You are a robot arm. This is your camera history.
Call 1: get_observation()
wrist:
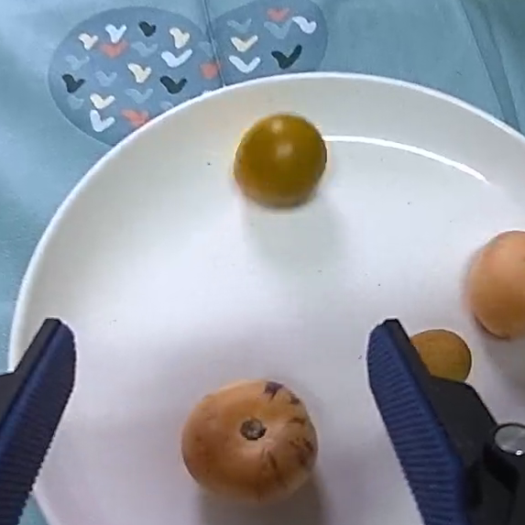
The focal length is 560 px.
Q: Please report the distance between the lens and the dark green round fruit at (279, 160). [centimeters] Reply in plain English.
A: Its depth is about 23.3 cm.
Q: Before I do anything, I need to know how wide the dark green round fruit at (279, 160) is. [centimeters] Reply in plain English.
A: Around 4.1 cm, I'd say.
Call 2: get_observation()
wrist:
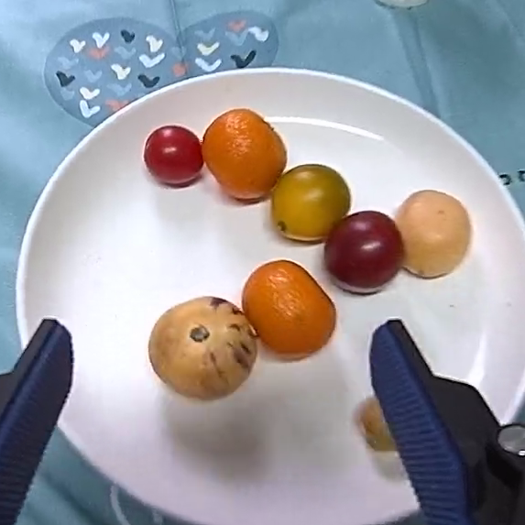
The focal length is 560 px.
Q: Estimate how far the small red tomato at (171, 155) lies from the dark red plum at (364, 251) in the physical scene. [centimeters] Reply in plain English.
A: I get 11.1 cm.
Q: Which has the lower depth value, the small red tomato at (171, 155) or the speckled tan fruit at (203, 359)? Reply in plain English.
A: The speckled tan fruit is nearer the lens.
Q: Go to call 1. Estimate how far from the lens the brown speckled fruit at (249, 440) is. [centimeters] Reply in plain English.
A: Depth: 16.9 cm.
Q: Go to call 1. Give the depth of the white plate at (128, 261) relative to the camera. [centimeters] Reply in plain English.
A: Depth: 23.8 cm.
